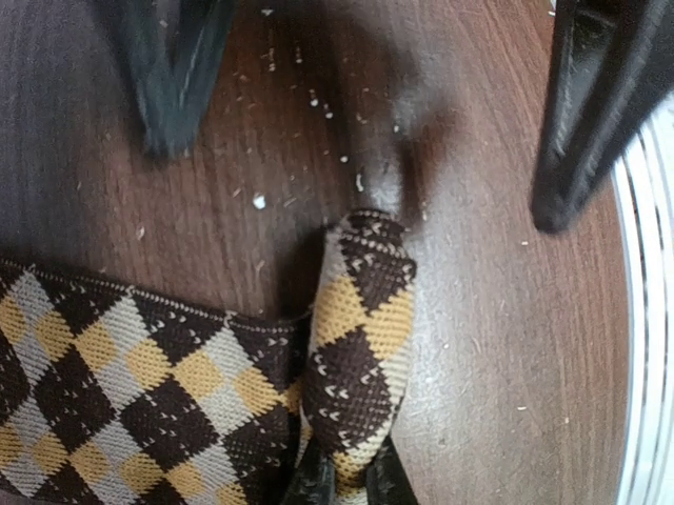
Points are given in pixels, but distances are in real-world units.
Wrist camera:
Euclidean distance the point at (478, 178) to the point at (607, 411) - 13.9 centimeters
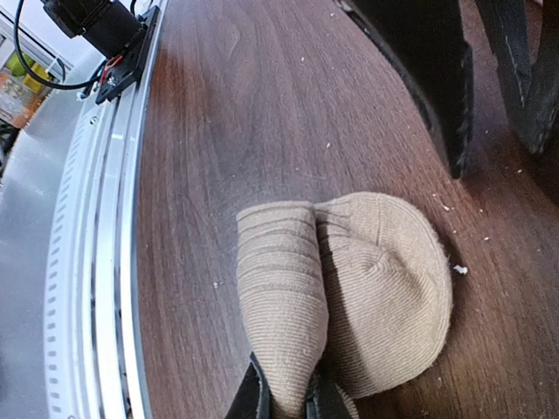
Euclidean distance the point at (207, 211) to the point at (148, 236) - 4.5 centimeters
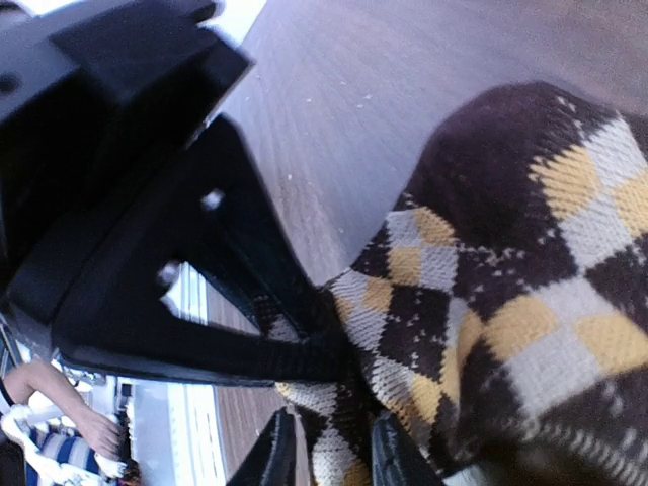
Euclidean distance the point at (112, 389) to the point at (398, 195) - 99.2 centimeters
